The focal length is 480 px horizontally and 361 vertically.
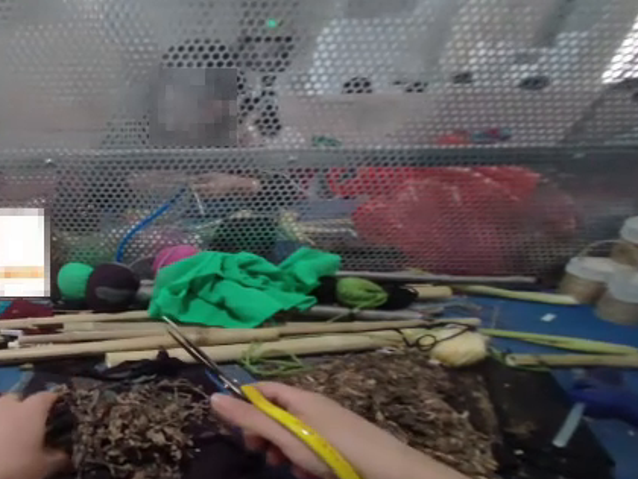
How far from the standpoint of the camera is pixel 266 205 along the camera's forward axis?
1.12 metres

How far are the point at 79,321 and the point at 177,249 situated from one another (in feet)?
0.61

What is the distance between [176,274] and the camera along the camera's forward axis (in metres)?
0.58

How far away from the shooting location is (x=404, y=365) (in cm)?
55.9

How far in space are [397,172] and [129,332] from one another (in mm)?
632

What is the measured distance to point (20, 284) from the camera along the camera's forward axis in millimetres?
560

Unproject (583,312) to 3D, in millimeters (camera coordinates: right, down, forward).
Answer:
(333, 145, 866)

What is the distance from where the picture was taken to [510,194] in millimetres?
974

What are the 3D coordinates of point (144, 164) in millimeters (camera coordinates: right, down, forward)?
(-401, -259, 1166)

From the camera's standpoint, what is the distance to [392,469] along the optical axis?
284mm

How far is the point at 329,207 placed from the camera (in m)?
1.18

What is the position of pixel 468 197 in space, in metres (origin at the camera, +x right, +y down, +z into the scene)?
(0.207, -0.079, 0.946)

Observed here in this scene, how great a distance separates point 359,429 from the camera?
30.6 cm

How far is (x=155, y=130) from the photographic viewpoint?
4.106ft
